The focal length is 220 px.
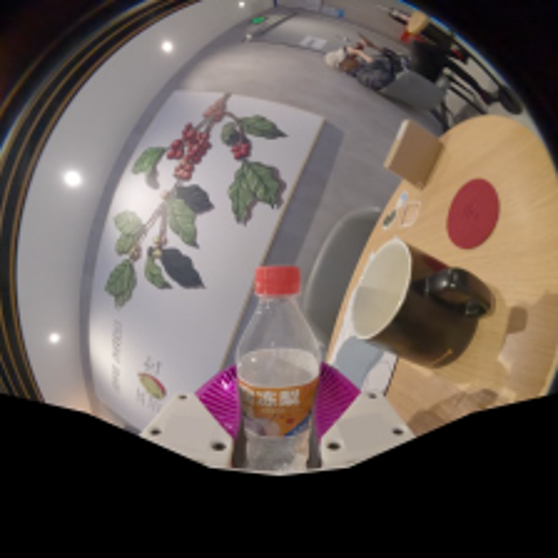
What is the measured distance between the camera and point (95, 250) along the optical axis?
1224 mm

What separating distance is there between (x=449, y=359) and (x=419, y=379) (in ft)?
0.15

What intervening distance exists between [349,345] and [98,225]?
1839mm

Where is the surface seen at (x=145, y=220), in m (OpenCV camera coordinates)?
(-0.862, -0.371, 1.181)

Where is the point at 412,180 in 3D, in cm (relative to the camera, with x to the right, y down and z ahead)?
(22.5, -16.5, 29.1)

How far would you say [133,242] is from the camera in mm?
1196

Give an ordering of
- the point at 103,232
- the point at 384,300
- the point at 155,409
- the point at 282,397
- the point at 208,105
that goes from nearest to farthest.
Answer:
the point at 282,397
the point at 384,300
the point at 208,105
the point at 103,232
the point at 155,409

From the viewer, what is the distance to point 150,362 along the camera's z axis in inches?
50.65

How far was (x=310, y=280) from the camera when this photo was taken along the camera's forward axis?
1.13m

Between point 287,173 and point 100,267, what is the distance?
148.8 cm

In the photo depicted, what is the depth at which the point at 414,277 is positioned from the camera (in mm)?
128

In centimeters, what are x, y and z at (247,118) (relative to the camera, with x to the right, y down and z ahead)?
(-20.1, -102.4, 111.0)

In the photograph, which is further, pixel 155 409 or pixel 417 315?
pixel 155 409

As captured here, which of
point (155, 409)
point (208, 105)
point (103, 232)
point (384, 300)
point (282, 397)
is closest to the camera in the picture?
point (282, 397)

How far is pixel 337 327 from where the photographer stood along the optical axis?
481 mm

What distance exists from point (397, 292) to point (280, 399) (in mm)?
111

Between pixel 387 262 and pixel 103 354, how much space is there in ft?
6.81

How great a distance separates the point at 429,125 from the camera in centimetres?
112.2

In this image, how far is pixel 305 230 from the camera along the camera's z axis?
122.4cm

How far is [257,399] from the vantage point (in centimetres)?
11.3

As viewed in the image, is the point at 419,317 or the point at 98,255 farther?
the point at 98,255

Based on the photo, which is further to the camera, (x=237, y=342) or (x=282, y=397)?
(x=237, y=342)

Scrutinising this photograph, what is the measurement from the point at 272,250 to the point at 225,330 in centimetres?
54.7
